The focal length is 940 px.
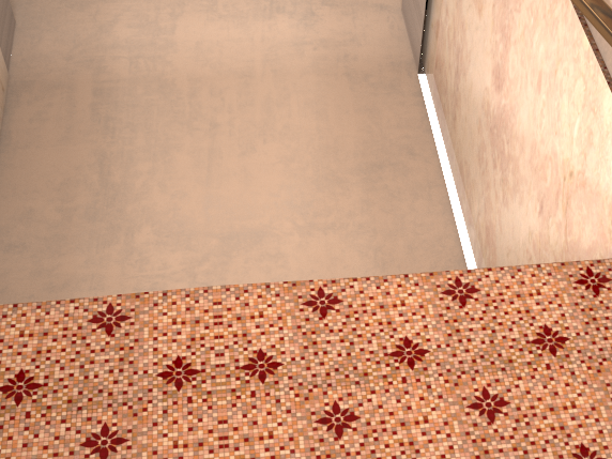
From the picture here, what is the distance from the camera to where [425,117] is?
8.97 metres

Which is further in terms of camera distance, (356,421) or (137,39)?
(137,39)

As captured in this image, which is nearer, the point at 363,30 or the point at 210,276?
the point at 210,276

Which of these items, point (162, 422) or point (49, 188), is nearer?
point (162, 422)

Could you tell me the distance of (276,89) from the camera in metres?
9.23

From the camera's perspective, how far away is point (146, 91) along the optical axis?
9.19m

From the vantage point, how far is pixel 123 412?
345cm

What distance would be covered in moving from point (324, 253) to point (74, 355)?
14.3ft

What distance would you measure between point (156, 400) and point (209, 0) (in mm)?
7340

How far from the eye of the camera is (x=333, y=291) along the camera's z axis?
3.81 meters

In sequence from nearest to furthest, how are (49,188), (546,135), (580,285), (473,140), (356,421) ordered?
(356,421)
(580,285)
(546,135)
(473,140)
(49,188)

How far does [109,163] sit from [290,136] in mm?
1622

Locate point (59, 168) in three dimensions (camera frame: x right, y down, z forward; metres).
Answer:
(-2.13, -0.52, 8.50)

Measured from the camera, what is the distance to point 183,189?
328 inches

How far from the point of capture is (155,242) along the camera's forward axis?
794 cm

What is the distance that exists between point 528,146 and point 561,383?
2.88 metres

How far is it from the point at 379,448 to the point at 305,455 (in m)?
0.26

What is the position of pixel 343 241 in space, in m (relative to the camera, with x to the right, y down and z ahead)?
(0.32, 0.10, 7.94)

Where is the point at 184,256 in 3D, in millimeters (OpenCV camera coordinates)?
(-985, 223, 7837)

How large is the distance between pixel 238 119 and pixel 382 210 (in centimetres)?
173

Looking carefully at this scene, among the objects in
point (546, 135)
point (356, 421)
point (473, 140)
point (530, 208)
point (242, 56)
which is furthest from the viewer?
point (242, 56)

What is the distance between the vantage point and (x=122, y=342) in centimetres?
365

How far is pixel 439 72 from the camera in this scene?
8.74 metres
